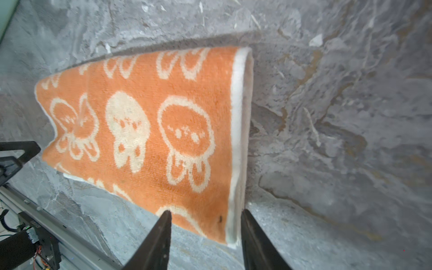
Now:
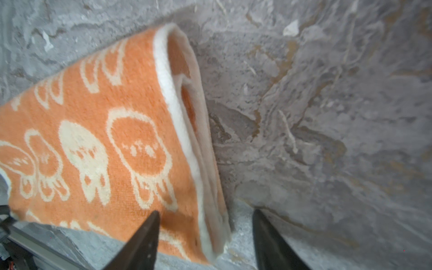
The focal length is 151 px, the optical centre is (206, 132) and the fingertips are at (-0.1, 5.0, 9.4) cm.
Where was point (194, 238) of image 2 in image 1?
[219, 215]
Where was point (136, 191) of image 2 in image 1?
[169, 167]
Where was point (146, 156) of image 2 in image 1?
[190, 140]
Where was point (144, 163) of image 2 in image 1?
[187, 145]
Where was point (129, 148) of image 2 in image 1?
[174, 130]
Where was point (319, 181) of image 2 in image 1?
[341, 173]
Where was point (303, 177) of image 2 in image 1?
[326, 169]
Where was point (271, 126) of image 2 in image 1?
[296, 122]
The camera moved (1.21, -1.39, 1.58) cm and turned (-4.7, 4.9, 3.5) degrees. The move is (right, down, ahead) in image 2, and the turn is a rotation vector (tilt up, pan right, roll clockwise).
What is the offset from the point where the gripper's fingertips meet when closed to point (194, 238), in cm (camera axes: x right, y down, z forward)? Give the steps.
In image 1: (219, 215)
Lens distortion: small
With the camera's turn undone = (219, 215) rotated by (4.7, -4.9, -3.5) degrees = (210, 199)
Shift in y = 199 - 238 = -39 px
Pixels from centre = 199 - 132 = 67 px
Depth = (focal length · move down - pixels from centre · move ahead) / shift = (151 · (-1.39) - 67 · 1.58) / (-39) = (-209.89 - 105.86) / (-39) = -315.75 / (-39) = 8.1 cm
Right of the camera ≈ -0.6 cm
Down from the camera ≈ 5.3 cm
Offset = (right, down, depth) - fingertips = (-0.6, 5.3, 8.1) - (-0.1, 5.0, 9.4) = (-0.5, 0.3, -1.3) cm
Between the fingers? yes
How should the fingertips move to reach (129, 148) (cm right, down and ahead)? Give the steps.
In image 1: (174, 130)
Lens distortion: small
With the camera's turn undone = (174, 130) rotated by (4.7, -4.9, -3.5) degrees = (160, 120)
Shift in x = 160 - 129 = 31 px
Pixels from centre = 160 - 206 = -46 px
Depth = (focal length · move right - pixels from centre · move ahead) / shift = (151 · 1.21 - (-46) · 1.58) / 31 = (182.71 - (-72.68)) / 31 = 255.39 / 31 = 8.2 cm
Right of the camera = (x - centre x) · depth / focal length = (129 - 206) · 8.2 / 151 = -4.2 cm
Down from the camera = (y - centre y) · depth / focal length = (148 - 132) · 8.2 / 151 = 0.9 cm
Offset = (right, down, depth) - fingertips = (-4.2, 0.9, 8.2) - (-0.1, 5.0, 9.4) = (-4.1, -4.1, -1.2) cm
Between the fingers? no
